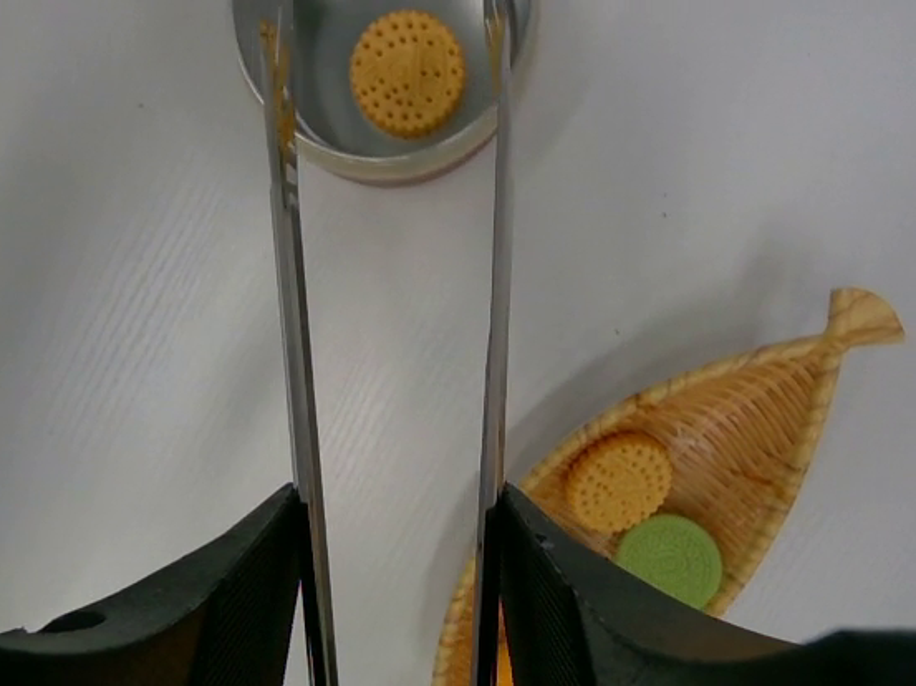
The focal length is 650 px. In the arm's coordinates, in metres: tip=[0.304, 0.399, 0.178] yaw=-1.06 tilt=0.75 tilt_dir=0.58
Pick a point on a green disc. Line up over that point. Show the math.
Green disc: at (668, 550)
Where the gripper would land: (421, 406)
Offset right in the image ≈ 0.110 m
Offset up in the image ≈ -0.059 m
Image right, in the arm's axes = (cos(yaw), sin(yaw)) = (cos(-1.06), sin(-1.06)) = (0.489, -0.872)
Image up, in the arm's axes = (-sin(yaw), cos(yaw)) = (0.872, 0.489)
Move = offset right × image right + offset up × image up = 0.110 × (0.489, -0.872) + (-0.059) × (0.872, 0.489) = (0.002, -0.125) m
Target = tip + move = (0.304, 0.399) + (0.002, -0.125) = (0.306, 0.274) m
Length of the move = √(0.002² + (-0.125)²) = 0.125 m
Already lined up (within 0.02 m)? 0.125 ≥ 0.02, so no
